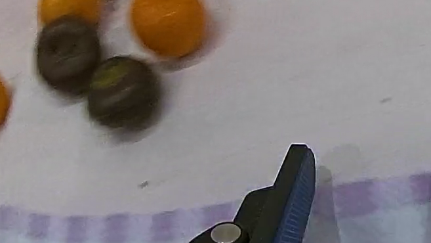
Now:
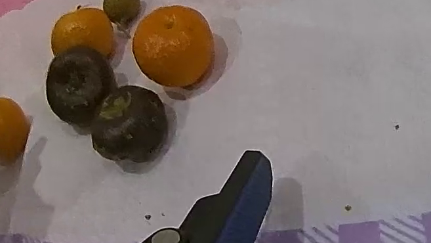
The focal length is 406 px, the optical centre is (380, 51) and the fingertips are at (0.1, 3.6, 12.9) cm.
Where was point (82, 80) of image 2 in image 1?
[71, 50]
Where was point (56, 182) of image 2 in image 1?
[43, 152]
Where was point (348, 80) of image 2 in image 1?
[341, 56]
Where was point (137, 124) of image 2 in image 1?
[133, 94]
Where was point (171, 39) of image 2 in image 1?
[169, 11]
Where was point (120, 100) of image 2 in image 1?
[114, 70]
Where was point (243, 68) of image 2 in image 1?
[238, 41]
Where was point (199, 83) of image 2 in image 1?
[192, 53]
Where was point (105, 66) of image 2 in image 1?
[94, 36]
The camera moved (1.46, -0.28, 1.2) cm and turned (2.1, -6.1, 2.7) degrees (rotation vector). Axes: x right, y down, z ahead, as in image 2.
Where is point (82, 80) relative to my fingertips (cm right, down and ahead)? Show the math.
In image 1: (71, 50)
Lens distortion: noticeable, but triangulation still works here
Corrected for the turn = (71, 50) rotated by (-2.1, 6.1, -2.7) degrees = (135, 77)
Parallax in x = 135 - 82 = 53 px
Pixels from centre = 135 - 380 = -245 px
Depth = (focal length * move right - pixels from centre * move ahead) / parallax = (406 * 1.46 - (-245) * 1.2) / 53 = (592.76 - (-294)) / 53 = 886.76 / 53 = 16.7 cm
Right of the camera ≈ -15.3 cm
Down from the camera ≈ 1.5 cm
From the fingertips = (right, down, depth) - fingertips = (-15.3, 1.5, 16.7) - (0.1, 3.6, 12.9) = (-15.4, -2.1, 3.8) cm
Between the fingers? no
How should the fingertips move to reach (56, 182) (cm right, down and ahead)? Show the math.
In image 1: (43, 152)
Lens distortion: too large to triangulate
Depth by eye ≈ 14.9 cm
Right of the camera ≈ -16.5 cm
Down from the camera ≈ 6.7 cm
From the fingertips = (right, down, depth) - fingertips = (-16.5, 6.7, 14.9) - (0.1, 3.6, 12.9) = (-16.6, 3.1, 2.0) cm
Between the fingers? no
